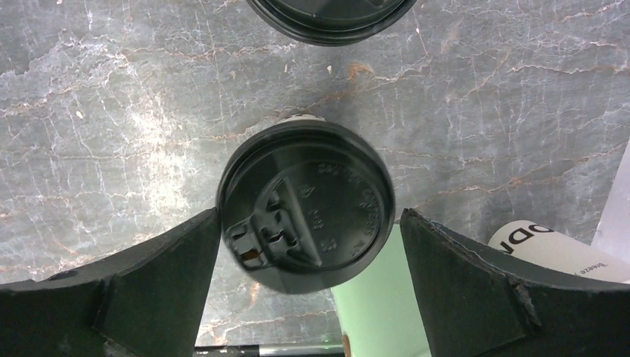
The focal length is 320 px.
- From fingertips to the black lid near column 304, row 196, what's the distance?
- 0.012m
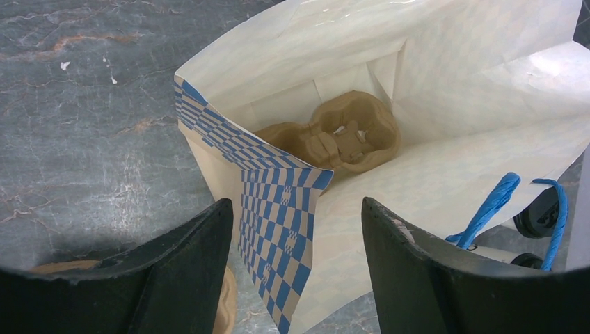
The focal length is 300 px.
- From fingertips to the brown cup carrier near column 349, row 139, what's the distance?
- 0.264m
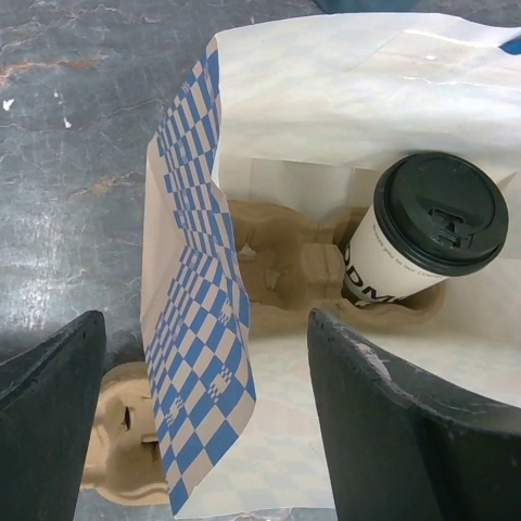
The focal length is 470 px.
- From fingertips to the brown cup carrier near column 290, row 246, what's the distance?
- 0.264m
